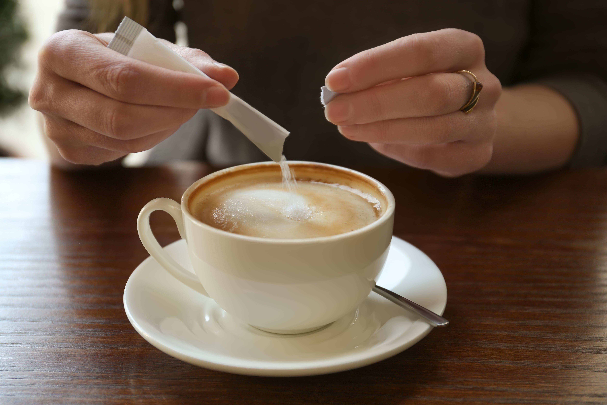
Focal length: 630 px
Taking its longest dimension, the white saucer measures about 0.14 m.
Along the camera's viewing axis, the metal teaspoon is 0.29 m out.
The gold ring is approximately 0.02 m in width.
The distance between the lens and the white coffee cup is 0.27 m.
